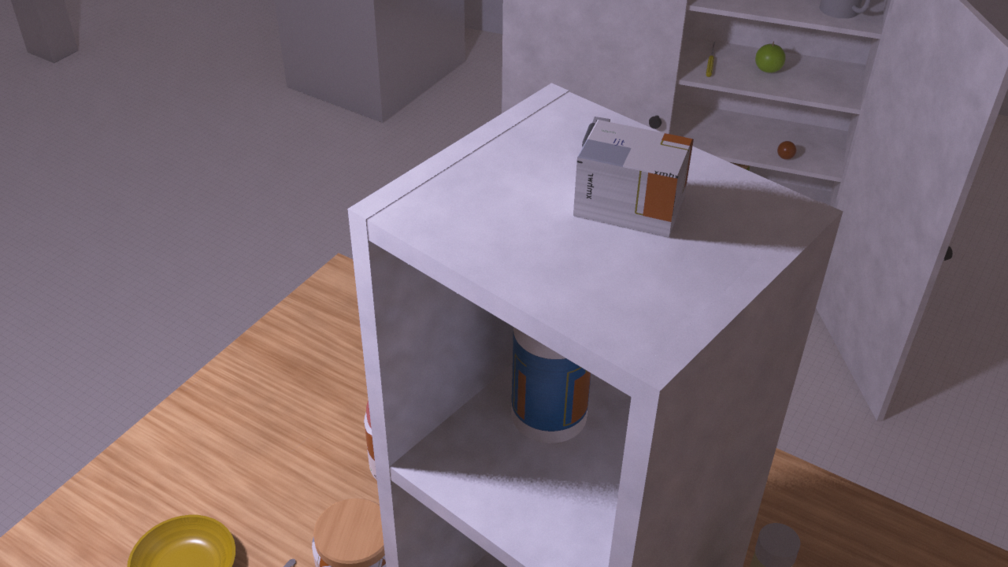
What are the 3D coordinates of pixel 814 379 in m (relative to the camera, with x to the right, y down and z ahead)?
(0.664, 0.206, 2.248)

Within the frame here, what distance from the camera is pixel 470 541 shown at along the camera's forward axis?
1049 millimetres

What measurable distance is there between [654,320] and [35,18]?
3014mm

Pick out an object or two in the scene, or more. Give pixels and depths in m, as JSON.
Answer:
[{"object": "box", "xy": [631, 177], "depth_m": 0.659}]

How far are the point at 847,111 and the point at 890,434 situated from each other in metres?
0.660

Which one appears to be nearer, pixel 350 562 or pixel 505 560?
pixel 505 560

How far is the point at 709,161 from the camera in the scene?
2.441 ft

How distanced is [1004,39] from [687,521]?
1.229 m

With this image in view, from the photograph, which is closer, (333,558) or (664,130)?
(333,558)

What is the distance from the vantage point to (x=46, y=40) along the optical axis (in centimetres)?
315.7

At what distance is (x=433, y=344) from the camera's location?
825 millimetres

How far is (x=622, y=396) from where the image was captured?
91.8cm

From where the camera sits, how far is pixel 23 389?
86.62 inches

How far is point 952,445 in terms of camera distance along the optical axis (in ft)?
6.944

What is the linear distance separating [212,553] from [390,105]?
6.663 feet

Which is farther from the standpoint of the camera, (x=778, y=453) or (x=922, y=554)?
(x=778, y=453)

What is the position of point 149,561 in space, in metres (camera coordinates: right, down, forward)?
(-0.369, 0.289, 1.093)

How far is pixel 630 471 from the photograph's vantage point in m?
0.634
